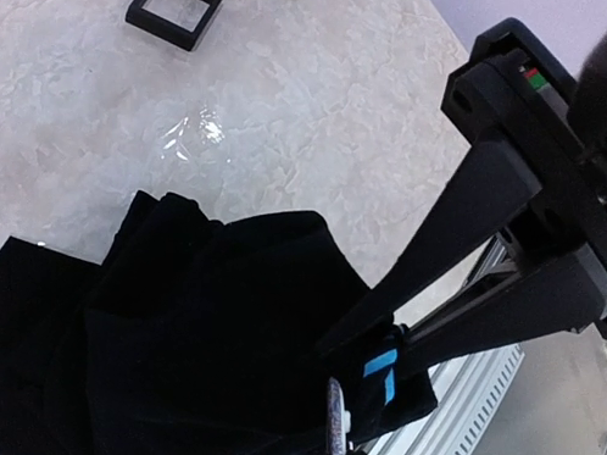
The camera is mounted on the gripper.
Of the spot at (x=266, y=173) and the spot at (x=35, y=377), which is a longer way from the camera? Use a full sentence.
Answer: Depth comparison of the spot at (x=266, y=173) and the spot at (x=35, y=377): the farther is the spot at (x=266, y=173).
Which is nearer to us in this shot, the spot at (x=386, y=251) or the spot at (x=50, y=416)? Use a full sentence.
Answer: Weighing the spot at (x=386, y=251) against the spot at (x=50, y=416) for camera distance, the nearer is the spot at (x=50, y=416).
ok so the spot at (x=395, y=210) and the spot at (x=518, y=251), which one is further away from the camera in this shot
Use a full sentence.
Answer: Of the spot at (x=395, y=210) and the spot at (x=518, y=251), the one with the larger depth is the spot at (x=395, y=210).
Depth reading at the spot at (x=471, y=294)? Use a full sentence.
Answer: As far as I can tell, the spot at (x=471, y=294) is 11.7 centimetres from the camera.
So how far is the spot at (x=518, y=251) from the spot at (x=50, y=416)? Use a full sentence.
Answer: distance from the spot at (x=518, y=251) to the spot at (x=50, y=416) is roughly 29.6 centimetres
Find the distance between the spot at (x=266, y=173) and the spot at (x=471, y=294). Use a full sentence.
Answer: In the real scene, the spot at (x=266, y=173) and the spot at (x=471, y=294) are separated by 27.3 centimetres, point to point.
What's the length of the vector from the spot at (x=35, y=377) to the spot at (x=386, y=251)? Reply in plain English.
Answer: Straight-line distance, the spot at (x=35, y=377) to the spot at (x=386, y=251): 32.8 centimetres.
